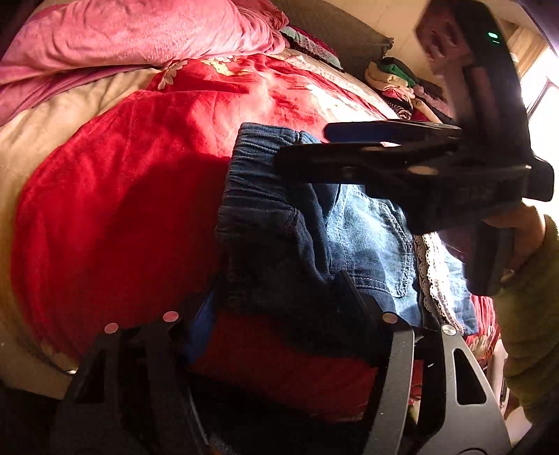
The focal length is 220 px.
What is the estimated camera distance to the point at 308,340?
10.8 centimetres

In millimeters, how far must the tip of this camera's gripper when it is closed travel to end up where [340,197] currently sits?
74

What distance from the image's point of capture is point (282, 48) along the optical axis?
31.51 inches

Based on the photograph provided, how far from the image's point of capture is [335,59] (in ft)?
4.224

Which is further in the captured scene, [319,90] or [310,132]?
[319,90]

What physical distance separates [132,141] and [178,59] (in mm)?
272

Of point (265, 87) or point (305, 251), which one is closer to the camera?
point (305, 251)

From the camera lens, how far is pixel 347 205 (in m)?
0.166

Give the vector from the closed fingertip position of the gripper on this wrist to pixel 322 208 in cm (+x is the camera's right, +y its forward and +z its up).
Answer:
(2.7, 0.2, 4.4)

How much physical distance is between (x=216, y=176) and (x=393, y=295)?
0.546 ft

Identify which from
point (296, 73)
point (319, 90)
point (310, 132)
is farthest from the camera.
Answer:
point (296, 73)

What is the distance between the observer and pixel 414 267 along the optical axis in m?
0.180

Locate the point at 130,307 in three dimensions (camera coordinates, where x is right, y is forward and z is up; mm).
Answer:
(-78, 87, -44)

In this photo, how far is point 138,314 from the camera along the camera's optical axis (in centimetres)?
8.7

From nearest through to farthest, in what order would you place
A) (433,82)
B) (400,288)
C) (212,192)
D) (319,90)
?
(212,192)
(400,288)
(319,90)
(433,82)

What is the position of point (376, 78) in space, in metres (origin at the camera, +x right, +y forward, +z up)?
(0.861, 1.437, 1.275)

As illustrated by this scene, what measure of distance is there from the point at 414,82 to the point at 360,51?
0.576m

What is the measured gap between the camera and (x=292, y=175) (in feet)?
0.346

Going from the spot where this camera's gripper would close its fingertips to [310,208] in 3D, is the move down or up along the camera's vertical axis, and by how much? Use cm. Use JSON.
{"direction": "up", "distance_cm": 4.3}

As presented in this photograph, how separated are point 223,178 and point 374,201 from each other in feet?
0.477

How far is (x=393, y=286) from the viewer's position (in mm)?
157

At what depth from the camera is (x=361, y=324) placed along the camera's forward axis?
77mm

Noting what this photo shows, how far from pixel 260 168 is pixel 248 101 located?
0.466ft

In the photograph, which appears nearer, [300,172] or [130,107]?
[300,172]

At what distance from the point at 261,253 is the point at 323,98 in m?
0.358

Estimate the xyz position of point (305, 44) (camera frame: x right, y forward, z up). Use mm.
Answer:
(200, 1192, 1329)

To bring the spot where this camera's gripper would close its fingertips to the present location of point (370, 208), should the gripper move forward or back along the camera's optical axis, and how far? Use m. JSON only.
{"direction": "forward", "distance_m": 0.063}
